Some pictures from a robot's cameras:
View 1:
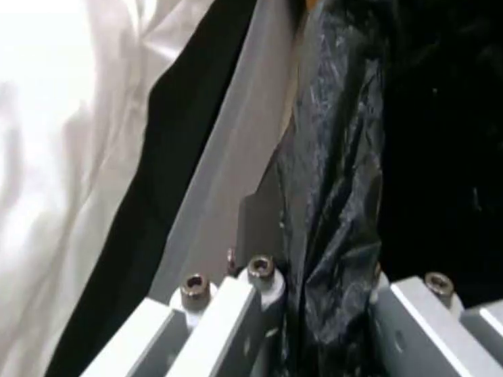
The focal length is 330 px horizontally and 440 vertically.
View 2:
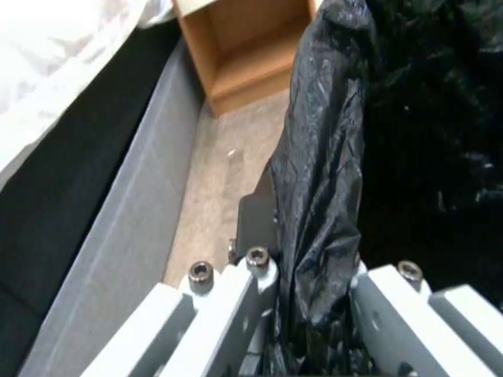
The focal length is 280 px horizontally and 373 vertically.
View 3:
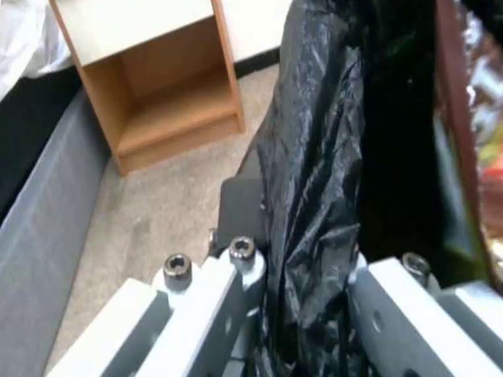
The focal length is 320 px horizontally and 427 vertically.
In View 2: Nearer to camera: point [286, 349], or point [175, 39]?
point [286, 349]

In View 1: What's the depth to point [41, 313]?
25.8 centimeters

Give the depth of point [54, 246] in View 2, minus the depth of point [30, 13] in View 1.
19.9 centimeters

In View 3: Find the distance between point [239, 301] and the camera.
9.1 centimeters

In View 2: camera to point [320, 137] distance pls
10.4 centimeters

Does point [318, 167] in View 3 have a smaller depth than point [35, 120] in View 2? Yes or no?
yes

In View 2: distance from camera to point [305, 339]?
9.1 centimeters

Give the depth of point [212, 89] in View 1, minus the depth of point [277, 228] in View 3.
52.8 centimeters

